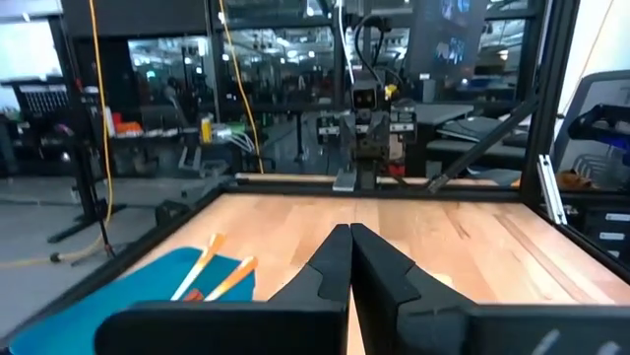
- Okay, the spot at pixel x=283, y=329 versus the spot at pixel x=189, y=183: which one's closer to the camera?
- Closer: the spot at pixel x=283, y=329
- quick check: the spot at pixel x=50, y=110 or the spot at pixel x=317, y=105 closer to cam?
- The spot at pixel x=50, y=110 is the nearer one.
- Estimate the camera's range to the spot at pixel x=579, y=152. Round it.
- 1.2m or so.
